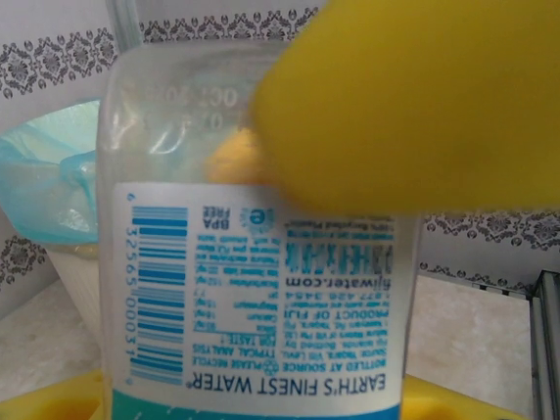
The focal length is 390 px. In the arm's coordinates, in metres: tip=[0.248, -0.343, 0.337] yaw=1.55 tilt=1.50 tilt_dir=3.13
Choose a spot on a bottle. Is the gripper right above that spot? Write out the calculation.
Bottle: at (255, 313)
Going straight down, the gripper lands at: (244, 378)
Error right in the image ≈ 0.005 m
Error up in the image ≈ -0.028 m, after correcting for the viewing angle (in raw pixels, the point is above the landing spot)
Image right, in the arm's axes = (cos(yaw), sin(yaw)) = (cos(1.55), sin(1.55)) = (0.021, 1.000)
Image up, in the arm's axes = (-sin(yaw), cos(yaw)) = (-1.000, 0.021)
Move = error right × image right + error up × image up = 0.005 × (0.021, 1.000) + (-0.028) × (-1.000, 0.021) = (0.028, 0.004) m
Target = tip + move = (0.248, -0.343) + (0.028, 0.004) = (0.276, -0.339) m
Distance to move = √(0.028² + 0.004²) = 0.028 m
Lined up (within 0.02 m)? 0.028 ≥ 0.02, so no
